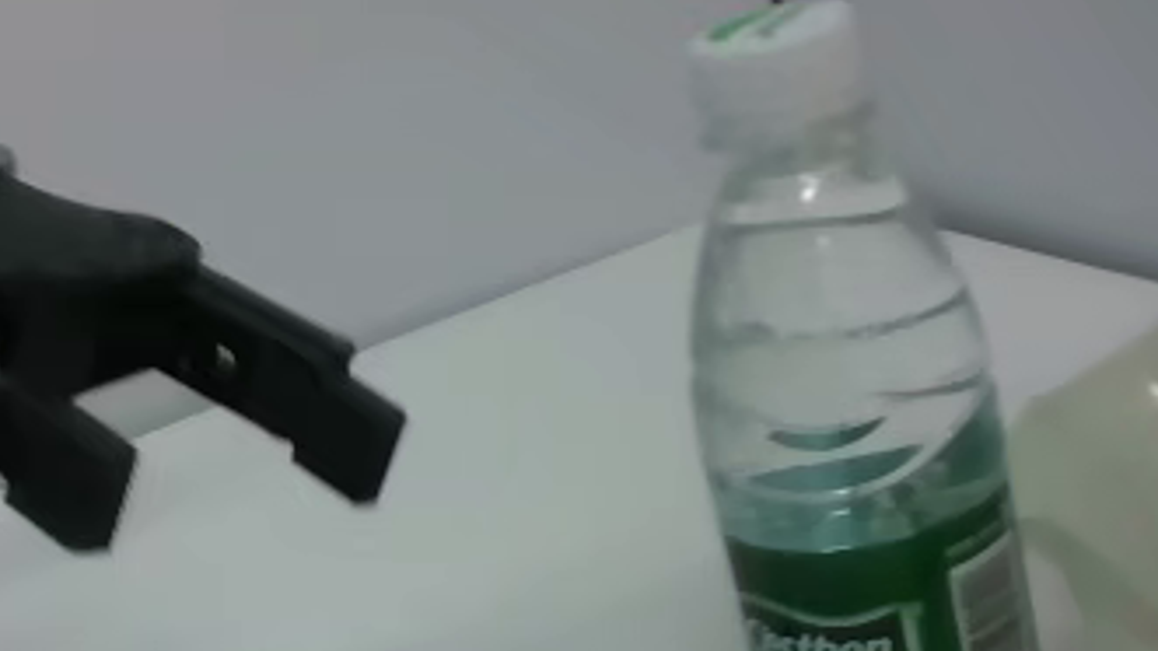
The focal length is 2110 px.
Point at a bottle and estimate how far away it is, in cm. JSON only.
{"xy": [848, 407], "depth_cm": 40.3}
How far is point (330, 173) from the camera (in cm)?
85.8
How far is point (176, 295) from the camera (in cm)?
43.9
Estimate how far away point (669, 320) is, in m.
0.818
